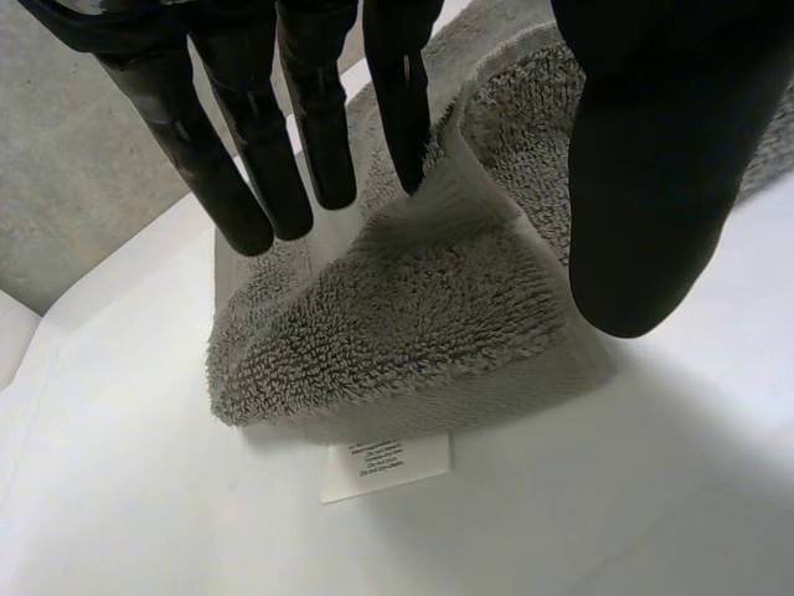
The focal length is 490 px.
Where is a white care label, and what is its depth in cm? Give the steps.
Location: (360, 468)
Endpoints: (382, 442), (386, 487)
Span in the image = sqrt((386 - 382)^2 + (487 - 442)^2) = 45 px
Real span ≈ 1.5 cm
Distance = focal length * real span / span in the image = 490 * 1.5 / 45 = 16.3 cm
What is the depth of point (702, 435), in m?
0.116
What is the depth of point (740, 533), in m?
0.101
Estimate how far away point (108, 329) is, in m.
0.372
